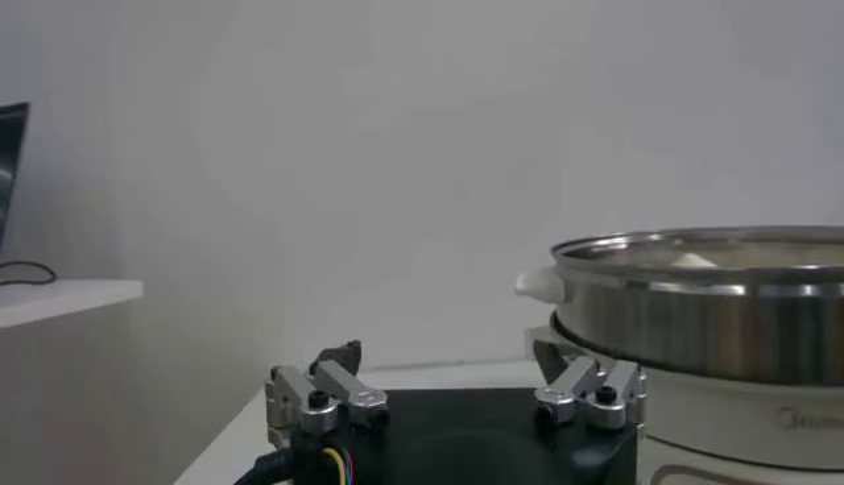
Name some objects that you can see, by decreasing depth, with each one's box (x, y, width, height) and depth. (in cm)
white electric cooker: [517, 228, 327, 257], 26.2 cm
stainless steel steamer pot: [517, 227, 327, 159], 25.8 cm

